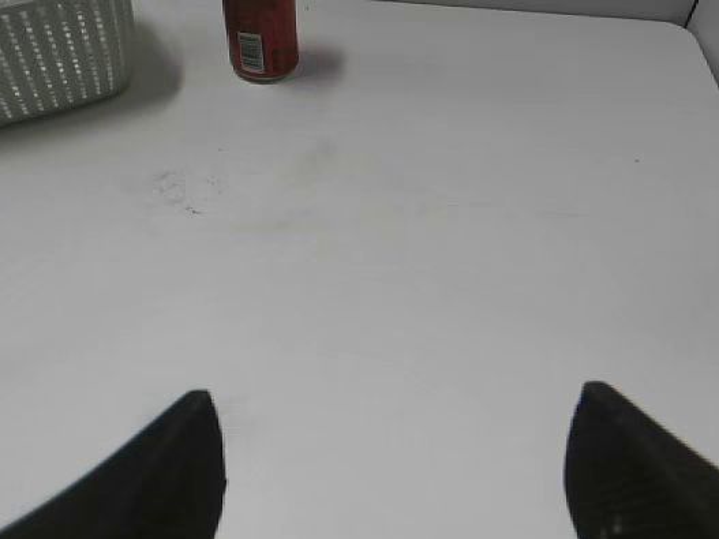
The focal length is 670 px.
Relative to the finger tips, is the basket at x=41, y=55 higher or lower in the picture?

Higher

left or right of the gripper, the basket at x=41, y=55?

Left

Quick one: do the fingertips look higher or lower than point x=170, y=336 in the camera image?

Lower

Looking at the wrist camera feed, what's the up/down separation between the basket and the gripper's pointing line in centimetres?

Up by 3.8cm

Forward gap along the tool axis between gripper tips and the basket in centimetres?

37.2cm

